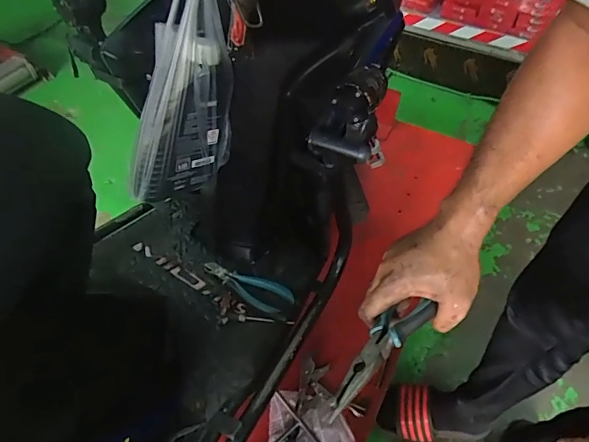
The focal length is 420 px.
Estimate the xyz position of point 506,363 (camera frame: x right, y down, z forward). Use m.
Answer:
(0.391, 0.262, 0.778)

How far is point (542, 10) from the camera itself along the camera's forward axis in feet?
4.458

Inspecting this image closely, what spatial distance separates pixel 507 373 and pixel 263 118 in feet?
2.082

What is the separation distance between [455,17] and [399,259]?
1454 mm

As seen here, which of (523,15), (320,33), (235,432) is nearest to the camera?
(320,33)

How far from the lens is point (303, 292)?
0.752 m

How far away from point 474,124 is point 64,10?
1.474 metres

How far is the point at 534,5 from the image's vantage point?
136.9cm

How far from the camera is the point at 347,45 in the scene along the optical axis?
0.583m

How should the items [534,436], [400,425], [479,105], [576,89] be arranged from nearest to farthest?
[576,89] → [534,436] → [400,425] → [479,105]

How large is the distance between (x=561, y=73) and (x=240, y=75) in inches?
15.21

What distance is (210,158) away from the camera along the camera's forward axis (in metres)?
0.656

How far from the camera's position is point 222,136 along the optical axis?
2.128ft

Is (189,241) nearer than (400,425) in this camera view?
Yes

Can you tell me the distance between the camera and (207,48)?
55.4cm

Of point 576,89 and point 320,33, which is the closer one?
point 576,89

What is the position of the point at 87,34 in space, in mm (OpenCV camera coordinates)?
(-327, -297, 677)

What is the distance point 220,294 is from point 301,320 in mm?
149

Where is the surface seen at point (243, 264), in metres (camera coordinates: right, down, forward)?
(-0.094, 0.079, 0.802)

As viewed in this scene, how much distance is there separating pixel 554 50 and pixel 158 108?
45.5 cm

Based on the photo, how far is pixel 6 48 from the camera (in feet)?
6.149

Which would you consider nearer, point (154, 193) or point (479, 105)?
point (154, 193)

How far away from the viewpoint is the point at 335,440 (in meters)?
0.839
